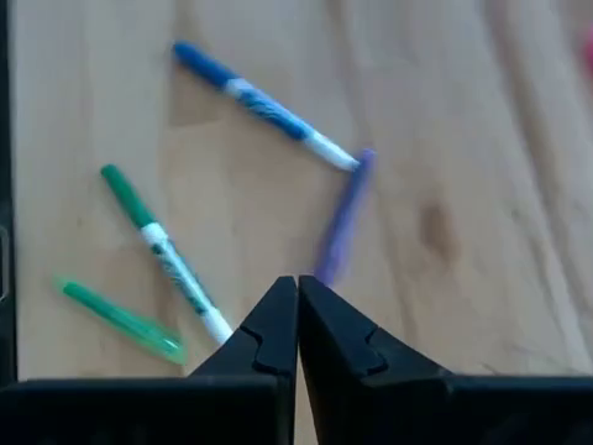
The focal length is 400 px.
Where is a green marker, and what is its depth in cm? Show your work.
Position in the image: (140, 328)
Edges: (69, 281), (184, 357)
Apparent size = √((184 - 69)² + (357 - 281)²) = 138 px
Real size ≈ 8.1 cm
Distance = focal length · real size / apparent size = 400 · 8.1 / 138 = 23.5 cm
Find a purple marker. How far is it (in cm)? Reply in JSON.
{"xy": [337, 233], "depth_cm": 23.3}
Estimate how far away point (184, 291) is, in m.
0.229
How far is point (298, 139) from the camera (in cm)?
24.5
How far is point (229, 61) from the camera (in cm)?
26.2
